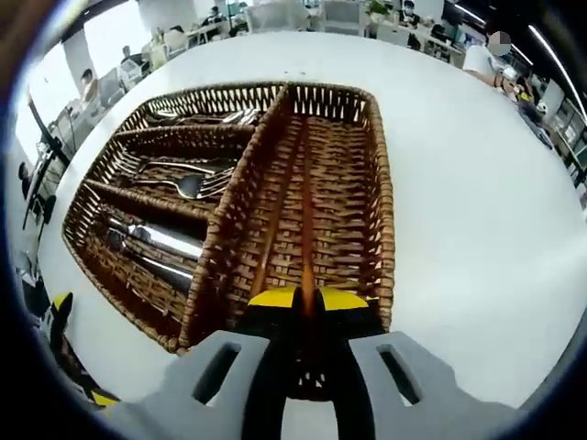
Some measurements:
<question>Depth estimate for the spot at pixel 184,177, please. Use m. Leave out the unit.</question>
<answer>0.172</answer>
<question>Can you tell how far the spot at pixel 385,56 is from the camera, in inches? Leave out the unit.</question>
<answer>17.1</answer>
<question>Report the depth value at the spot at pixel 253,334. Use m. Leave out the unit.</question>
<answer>0.062</answer>
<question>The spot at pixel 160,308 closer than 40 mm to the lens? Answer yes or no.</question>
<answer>No</answer>
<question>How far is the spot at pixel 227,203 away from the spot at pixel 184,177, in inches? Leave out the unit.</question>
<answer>4.0</answer>
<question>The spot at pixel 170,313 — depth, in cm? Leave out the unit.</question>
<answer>11.0</answer>
